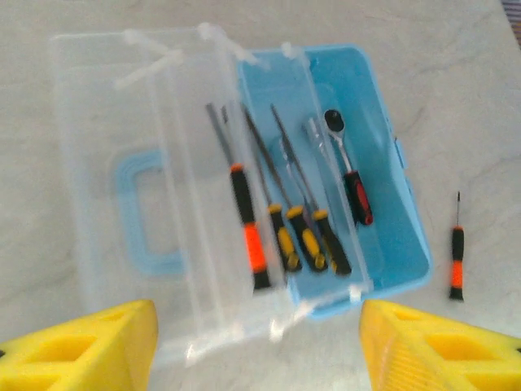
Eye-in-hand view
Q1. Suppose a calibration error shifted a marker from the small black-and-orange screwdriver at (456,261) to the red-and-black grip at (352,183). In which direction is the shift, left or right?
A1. left

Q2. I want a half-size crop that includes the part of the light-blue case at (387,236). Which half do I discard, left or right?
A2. left

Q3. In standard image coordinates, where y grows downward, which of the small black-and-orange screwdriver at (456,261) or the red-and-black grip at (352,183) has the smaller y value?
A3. the red-and-black grip

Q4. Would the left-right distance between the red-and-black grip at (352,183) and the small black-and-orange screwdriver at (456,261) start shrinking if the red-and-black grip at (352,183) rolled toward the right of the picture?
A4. yes

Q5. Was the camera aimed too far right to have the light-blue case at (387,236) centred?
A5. no

